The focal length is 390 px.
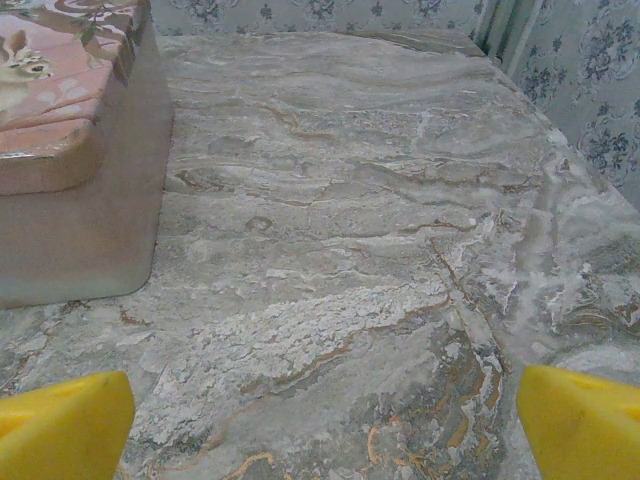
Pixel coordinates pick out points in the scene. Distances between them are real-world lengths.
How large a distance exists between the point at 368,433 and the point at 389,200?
13.4 cm

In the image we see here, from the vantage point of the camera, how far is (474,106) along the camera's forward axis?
316 millimetres

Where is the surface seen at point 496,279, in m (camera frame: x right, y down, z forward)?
(0.091, 0.020, 0.203)

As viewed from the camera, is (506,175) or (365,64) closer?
(506,175)

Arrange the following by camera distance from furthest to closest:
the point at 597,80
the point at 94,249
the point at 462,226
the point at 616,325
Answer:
the point at 597,80 → the point at 462,226 → the point at 616,325 → the point at 94,249

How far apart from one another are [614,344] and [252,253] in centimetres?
18.0

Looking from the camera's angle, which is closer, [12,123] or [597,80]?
[12,123]

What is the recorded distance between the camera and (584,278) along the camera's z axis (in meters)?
0.205

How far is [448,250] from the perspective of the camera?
0.703ft

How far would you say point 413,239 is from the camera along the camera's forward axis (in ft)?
0.716

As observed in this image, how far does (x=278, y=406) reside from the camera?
0.157 m

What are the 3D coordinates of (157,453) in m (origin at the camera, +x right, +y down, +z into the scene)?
(-0.061, 0.079, 0.144)

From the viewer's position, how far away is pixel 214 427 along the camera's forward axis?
151 mm

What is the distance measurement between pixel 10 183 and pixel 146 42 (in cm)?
12.7

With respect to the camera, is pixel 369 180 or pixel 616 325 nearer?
pixel 616 325

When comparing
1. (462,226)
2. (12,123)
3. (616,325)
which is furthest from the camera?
(462,226)

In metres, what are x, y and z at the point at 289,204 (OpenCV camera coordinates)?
(-0.019, -0.021, 0.233)

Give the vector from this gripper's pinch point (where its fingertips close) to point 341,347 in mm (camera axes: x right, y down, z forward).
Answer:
(8, 12, 81)

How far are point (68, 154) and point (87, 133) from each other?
0.011 metres

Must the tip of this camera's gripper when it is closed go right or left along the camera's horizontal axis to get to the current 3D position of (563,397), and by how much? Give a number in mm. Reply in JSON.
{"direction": "right", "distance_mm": 48}

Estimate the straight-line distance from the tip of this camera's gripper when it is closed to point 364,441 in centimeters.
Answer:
7.2

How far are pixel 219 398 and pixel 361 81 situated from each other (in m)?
0.279

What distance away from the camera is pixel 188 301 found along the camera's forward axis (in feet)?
0.614

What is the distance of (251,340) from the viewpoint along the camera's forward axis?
6.89 inches

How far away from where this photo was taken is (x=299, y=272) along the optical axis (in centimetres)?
20.1

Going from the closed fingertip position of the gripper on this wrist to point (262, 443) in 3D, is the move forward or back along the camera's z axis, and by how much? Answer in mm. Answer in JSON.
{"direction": "forward", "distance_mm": 54}

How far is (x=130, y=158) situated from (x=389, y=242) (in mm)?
137
